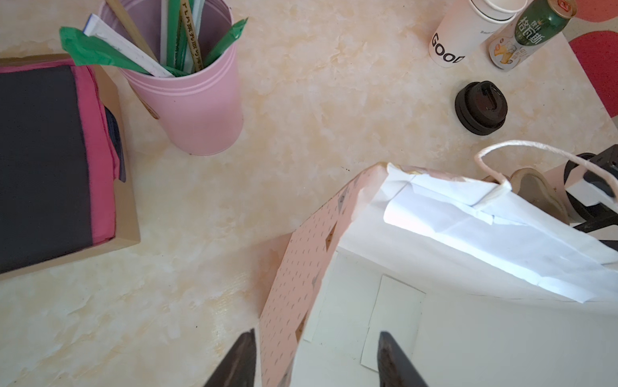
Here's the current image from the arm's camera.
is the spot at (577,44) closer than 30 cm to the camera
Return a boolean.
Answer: False
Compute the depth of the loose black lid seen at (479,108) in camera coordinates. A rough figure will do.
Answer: ~44 cm.
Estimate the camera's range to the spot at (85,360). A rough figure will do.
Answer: ~30 cm.
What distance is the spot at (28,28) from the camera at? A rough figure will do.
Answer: ~36 cm.
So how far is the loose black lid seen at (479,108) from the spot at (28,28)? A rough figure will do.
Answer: ~67 cm.
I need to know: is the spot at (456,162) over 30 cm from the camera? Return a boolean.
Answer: True
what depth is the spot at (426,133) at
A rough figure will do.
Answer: ~44 cm.
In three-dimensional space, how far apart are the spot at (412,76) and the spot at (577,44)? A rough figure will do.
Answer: ~48 cm.
